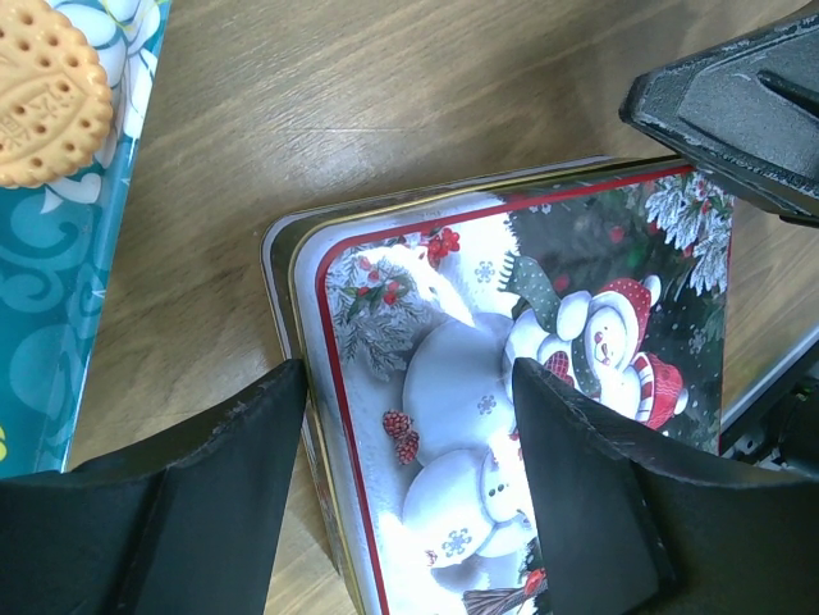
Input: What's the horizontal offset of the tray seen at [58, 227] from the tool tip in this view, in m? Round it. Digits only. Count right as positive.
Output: -0.10
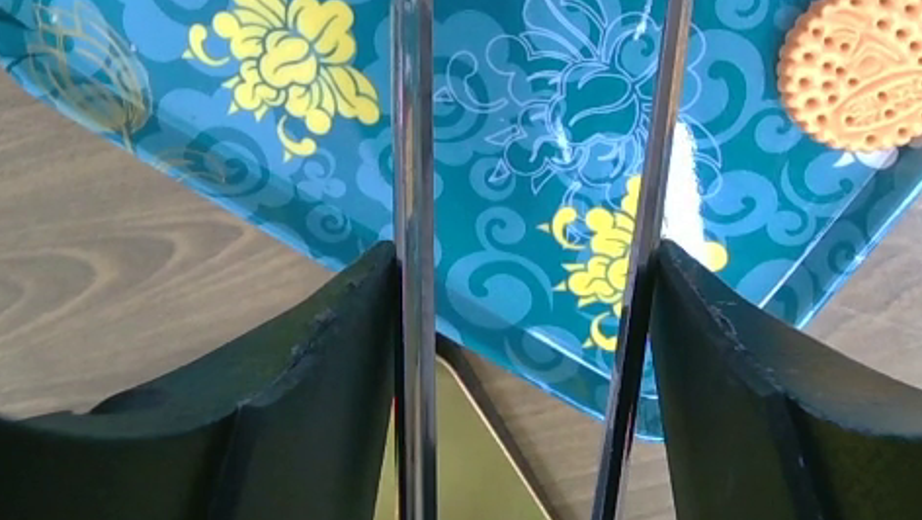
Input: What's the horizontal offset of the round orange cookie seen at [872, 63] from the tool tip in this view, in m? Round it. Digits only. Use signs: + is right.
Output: 0.09
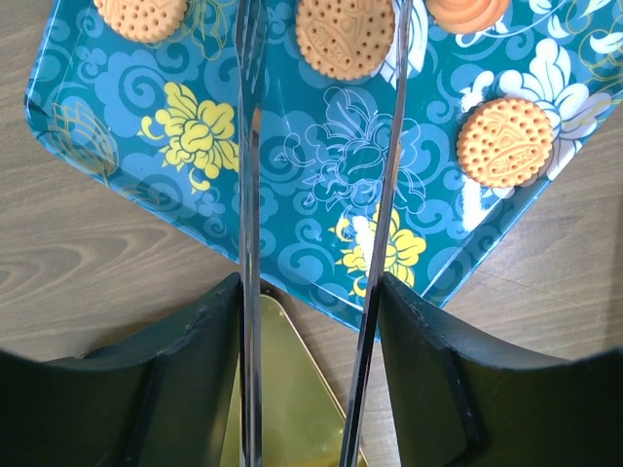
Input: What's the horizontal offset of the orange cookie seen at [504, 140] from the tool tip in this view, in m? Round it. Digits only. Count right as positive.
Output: 0.10
